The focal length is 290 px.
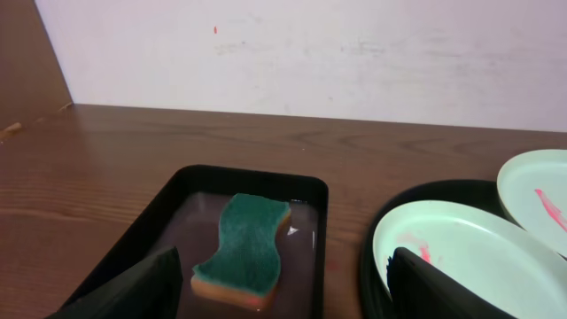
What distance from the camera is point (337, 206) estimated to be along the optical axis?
14.56 inches

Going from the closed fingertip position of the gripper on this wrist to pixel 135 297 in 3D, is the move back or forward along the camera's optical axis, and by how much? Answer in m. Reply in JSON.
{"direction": "back", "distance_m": 0.022}

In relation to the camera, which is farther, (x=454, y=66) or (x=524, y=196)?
(x=454, y=66)

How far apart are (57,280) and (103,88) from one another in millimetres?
496

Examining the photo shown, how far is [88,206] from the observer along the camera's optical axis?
1.185 ft

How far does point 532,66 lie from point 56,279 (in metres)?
0.78

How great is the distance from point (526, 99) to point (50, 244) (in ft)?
2.62

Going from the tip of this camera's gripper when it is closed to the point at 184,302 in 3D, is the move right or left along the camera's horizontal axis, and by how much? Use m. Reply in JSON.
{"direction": "left", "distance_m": 0.088}

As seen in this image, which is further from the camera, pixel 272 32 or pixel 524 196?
pixel 272 32

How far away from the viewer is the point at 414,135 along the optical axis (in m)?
0.55

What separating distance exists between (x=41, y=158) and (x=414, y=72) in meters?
0.66

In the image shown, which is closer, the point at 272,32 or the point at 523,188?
the point at 523,188

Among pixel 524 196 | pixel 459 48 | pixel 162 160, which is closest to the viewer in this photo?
pixel 524 196

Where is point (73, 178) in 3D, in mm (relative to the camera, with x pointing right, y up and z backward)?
(-307, -27, -411)

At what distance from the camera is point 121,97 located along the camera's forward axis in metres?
0.65

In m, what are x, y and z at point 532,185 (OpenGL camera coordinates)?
(0.314, -0.033, -0.361)

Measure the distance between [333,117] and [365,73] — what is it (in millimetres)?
108

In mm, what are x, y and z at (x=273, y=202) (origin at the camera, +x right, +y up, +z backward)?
(-14, -47, -323)

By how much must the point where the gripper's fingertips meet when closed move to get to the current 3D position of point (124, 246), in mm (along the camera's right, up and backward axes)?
(-149, -47, -171)

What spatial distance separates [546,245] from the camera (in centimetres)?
28.4

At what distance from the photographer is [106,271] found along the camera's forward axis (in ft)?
0.80

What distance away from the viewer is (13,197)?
1.227ft

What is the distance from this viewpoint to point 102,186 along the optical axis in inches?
15.66

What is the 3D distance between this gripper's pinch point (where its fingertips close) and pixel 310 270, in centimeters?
20.5

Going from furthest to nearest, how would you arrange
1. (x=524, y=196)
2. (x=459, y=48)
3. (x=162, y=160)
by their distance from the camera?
1. (x=459, y=48)
2. (x=162, y=160)
3. (x=524, y=196)

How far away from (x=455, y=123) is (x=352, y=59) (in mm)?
260

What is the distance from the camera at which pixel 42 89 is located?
59.0 centimetres
